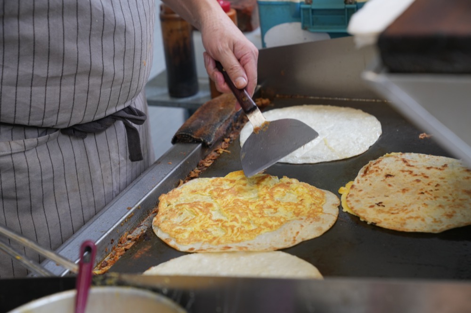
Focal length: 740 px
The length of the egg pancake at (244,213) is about 256 mm.
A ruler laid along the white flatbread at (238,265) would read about 218 mm.
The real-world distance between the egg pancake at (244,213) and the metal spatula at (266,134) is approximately 135 mm.
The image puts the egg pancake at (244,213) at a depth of 1026 mm.
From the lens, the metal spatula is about 1094 mm away.
